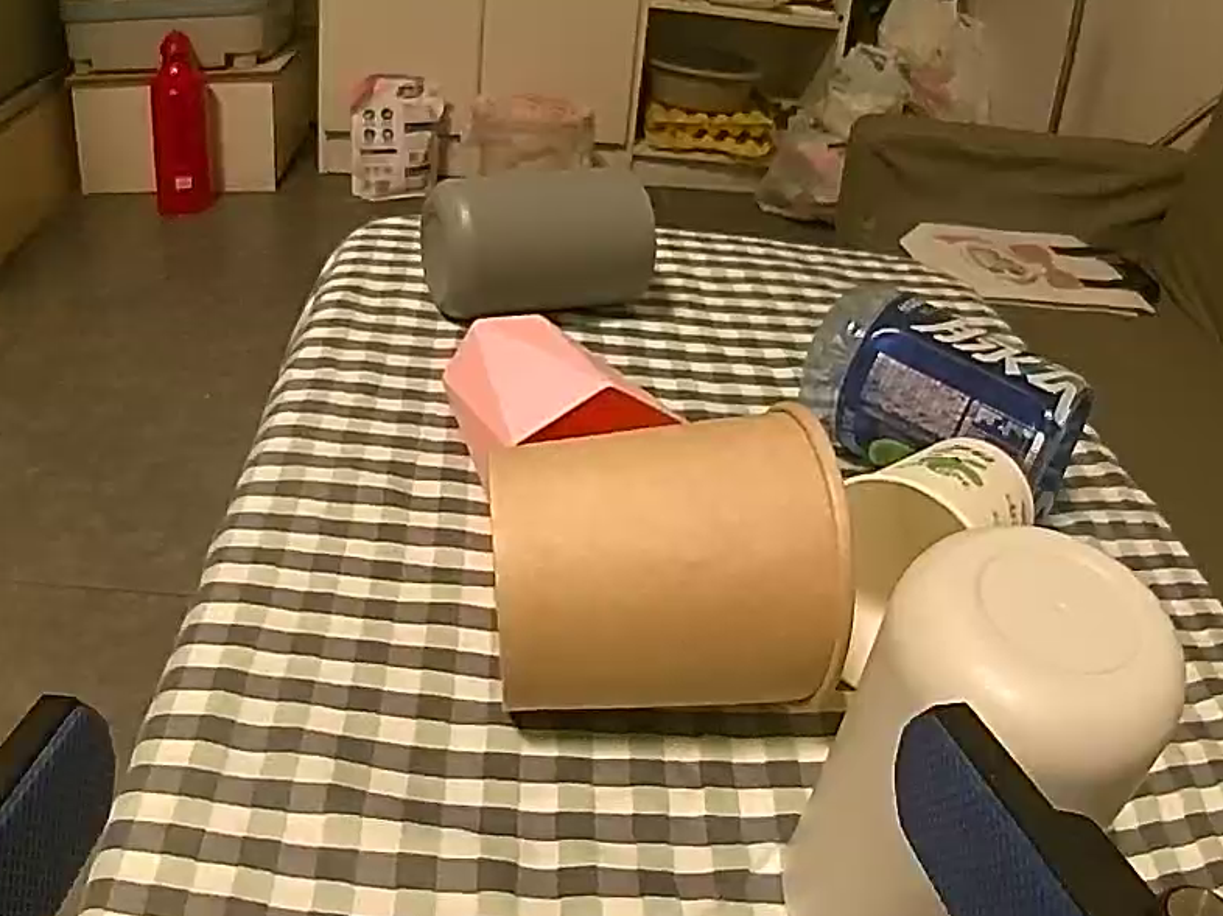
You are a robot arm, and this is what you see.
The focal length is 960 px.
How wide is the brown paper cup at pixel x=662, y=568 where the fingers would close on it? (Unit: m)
0.085 meters
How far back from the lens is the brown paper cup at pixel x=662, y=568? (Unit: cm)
22.3 centimeters
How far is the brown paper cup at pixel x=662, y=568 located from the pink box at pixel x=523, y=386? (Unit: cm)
10.7 centimeters
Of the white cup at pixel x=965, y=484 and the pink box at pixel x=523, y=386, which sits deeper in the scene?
the pink box
